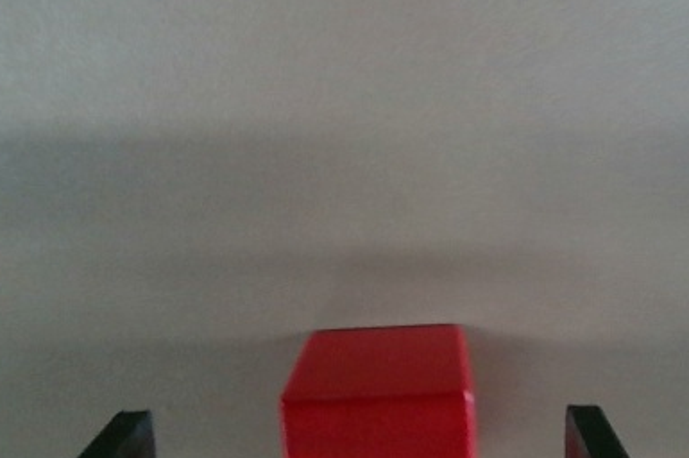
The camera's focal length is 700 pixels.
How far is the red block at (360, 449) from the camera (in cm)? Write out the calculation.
Actual size ≈ 4.9 cm
Edges: (284, 454), (475, 444)
Size in pixels = sqrt((475 - 284)^2 + (454 - 444)^2) = 191 px
Distance = focal length * actual size / size in pixels = 700 * 4.9 / 191 = 18.0 cm
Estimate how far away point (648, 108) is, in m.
0.214
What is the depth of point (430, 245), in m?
0.220
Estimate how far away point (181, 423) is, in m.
0.227
